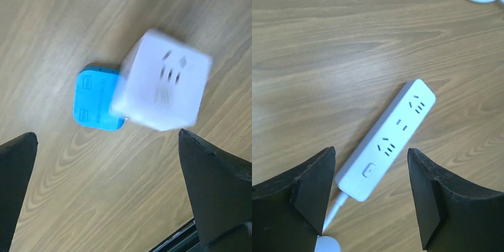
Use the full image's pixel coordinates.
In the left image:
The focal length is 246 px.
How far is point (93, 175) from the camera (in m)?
0.32
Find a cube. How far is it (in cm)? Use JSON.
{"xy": [162, 81], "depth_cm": 18.6}
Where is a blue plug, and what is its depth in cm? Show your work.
Position in the image: (94, 106)
Edges: (97, 128), (102, 66)
Span in the image = sqrt((102 - 97)^2 + (128 - 66)^2) = 62 px
Real span: about 6.9 cm
Depth = focal length * real span / span in the image = 246 * 6.9 / 62 = 27.4 cm
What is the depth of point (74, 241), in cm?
37.8
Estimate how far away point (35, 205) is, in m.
0.35
